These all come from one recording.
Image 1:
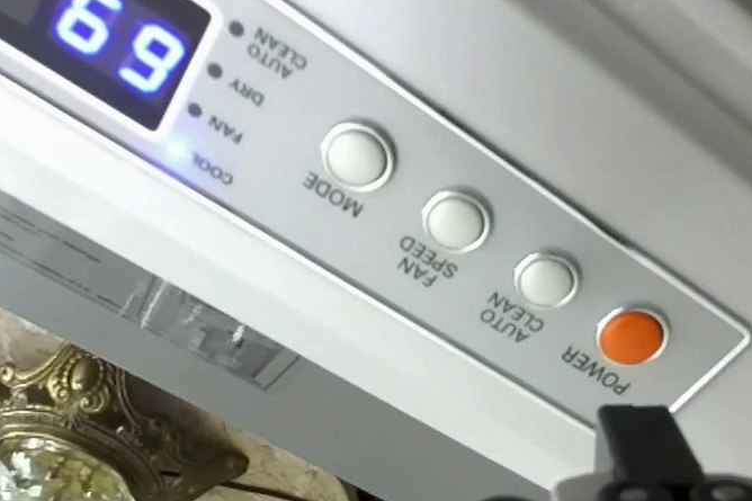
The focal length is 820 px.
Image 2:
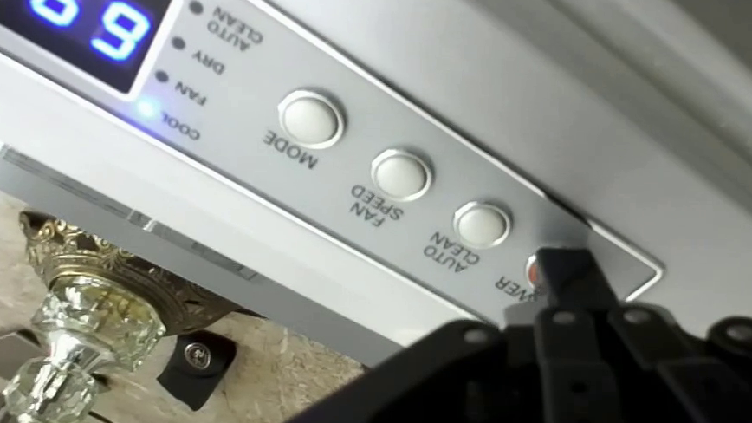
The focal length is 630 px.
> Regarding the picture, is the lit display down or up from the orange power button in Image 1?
up
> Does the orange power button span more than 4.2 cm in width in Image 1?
no
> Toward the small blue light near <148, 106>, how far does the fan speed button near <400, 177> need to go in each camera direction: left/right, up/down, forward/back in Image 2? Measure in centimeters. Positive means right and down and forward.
(-6.2, -1.7, -0.8)
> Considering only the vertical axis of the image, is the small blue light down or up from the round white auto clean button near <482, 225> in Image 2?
up
